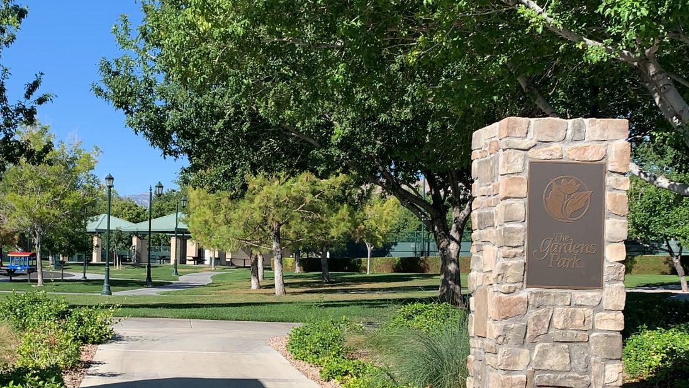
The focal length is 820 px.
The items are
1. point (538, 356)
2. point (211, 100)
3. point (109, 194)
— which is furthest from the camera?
point (109, 194)

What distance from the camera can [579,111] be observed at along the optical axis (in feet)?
49.9

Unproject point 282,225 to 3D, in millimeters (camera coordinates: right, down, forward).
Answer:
(-2320, 1190, 30679)

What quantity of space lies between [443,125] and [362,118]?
7.43ft

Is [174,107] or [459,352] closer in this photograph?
[459,352]

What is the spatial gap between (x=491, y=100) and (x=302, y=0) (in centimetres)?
310

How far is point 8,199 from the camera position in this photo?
32.4m

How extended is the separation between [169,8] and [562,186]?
862 cm

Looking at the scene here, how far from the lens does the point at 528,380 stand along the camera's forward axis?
713 cm

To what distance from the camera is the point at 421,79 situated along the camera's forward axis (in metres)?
13.7

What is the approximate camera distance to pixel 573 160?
732 cm

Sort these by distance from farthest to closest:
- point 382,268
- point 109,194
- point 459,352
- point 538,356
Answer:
1. point 382,268
2. point 109,194
3. point 459,352
4. point 538,356

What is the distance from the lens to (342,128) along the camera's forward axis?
15.1 meters

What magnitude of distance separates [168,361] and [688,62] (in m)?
8.43

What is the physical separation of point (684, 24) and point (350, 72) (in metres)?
4.34

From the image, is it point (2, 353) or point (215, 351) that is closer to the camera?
point (2, 353)

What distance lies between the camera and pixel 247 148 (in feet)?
64.1

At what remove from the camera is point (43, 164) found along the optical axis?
1263 inches

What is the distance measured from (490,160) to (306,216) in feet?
75.8

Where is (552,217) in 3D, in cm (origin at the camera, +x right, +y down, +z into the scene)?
(174, 21, 729)

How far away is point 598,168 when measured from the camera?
24.2 feet

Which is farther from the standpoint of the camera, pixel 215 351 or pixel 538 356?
pixel 215 351

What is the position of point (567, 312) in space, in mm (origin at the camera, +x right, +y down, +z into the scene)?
(1882, 1017, 7266)
